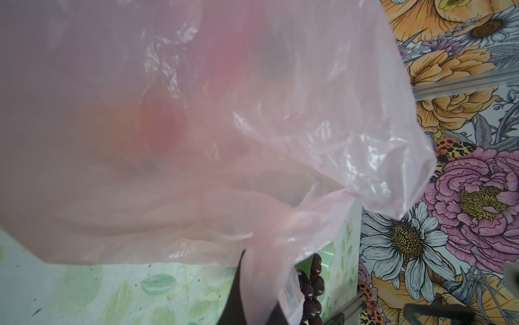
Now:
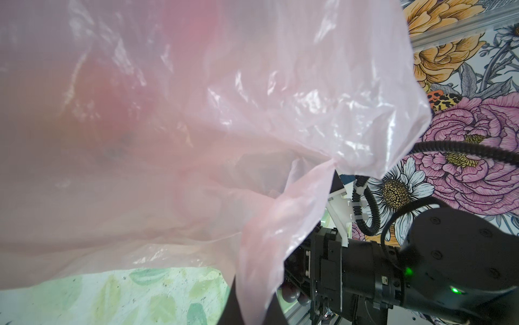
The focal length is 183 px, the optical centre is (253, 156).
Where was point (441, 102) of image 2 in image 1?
[454, 150]
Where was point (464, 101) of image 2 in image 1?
[479, 151]
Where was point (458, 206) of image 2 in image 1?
[475, 261]
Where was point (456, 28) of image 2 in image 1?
[469, 81]
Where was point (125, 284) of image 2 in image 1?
[135, 291]
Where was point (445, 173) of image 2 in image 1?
[460, 223]
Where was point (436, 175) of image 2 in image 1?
[450, 224]
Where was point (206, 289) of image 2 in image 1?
[205, 310]
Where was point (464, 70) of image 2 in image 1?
[478, 121]
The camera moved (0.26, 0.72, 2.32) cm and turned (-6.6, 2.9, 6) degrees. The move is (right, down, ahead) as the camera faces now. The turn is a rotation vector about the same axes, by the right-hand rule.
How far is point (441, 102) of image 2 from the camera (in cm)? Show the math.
Same point in image 1: (454, 150)
Lens distortion: small
With the camera's turn undone = (454, 150) rotated by (6.6, -2.9, -6) degrees = (435, 110)
Shift in y = 110 - 102 = 8 px, too small to triangulate
Depth ≈ 61.9 cm
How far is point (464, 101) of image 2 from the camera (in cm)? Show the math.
Same point in image 1: (479, 151)
Lens distortion: small
With the camera's turn undone = (479, 151) rotated by (6.6, -2.9, -6) degrees = (458, 108)
Shift in y = 108 - 101 = 7 px, too small to triangulate
Depth ≈ 58.4 cm
